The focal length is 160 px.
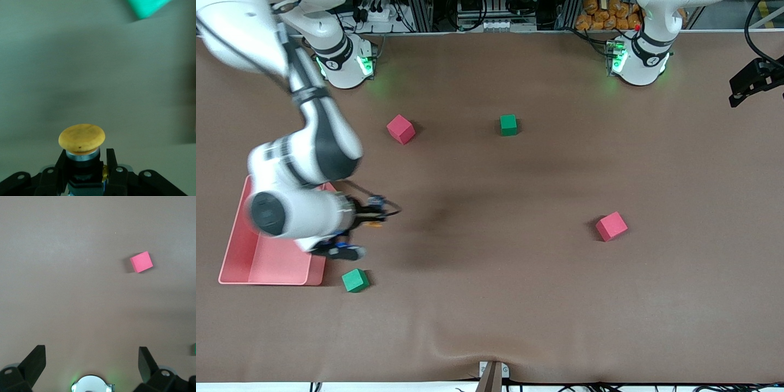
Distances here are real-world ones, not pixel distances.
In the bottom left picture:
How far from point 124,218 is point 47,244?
0.319 metres

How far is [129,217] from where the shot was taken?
23.47 inches

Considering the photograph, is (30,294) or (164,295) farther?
(30,294)

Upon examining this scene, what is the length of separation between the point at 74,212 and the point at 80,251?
0.483ft

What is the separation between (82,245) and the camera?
24.78 inches

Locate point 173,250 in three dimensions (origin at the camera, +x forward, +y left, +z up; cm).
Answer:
(60.6, -29.4, 16.9)

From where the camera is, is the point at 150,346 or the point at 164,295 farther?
the point at 150,346

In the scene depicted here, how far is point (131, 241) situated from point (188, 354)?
0.547 m

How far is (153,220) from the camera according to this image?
591 millimetres

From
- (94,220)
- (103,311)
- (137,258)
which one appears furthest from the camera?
(103,311)

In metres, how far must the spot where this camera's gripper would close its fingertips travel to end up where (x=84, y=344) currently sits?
0.571

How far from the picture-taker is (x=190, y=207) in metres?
0.573

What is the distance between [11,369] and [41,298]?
0.604 metres

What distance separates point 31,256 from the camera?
65.3cm

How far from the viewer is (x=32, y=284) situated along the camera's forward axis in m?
0.675

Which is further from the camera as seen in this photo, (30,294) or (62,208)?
(30,294)

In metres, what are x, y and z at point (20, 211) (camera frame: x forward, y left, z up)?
(0.623, 0.303, 0.321)

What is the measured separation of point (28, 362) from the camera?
0.119 metres

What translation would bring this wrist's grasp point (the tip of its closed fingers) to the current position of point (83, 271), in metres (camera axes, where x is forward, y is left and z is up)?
(0.485, 0.054, 0.155)

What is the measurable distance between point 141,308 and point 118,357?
0.248 m

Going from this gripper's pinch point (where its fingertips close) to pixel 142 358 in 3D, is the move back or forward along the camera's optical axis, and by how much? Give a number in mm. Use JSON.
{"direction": "back", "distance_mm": 28}

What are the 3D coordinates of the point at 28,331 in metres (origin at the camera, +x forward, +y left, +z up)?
(0.717, 0.316, -0.169)

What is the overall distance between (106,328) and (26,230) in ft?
1.692

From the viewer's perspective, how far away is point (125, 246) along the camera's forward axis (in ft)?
2.025

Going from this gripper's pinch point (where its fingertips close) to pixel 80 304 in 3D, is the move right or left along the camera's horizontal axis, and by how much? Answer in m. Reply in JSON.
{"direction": "left", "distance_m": 0.066}

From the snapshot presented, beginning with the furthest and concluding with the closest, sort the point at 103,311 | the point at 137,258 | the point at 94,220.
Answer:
the point at 103,311
the point at 94,220
the point at 137,258

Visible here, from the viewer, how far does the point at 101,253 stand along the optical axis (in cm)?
62.9
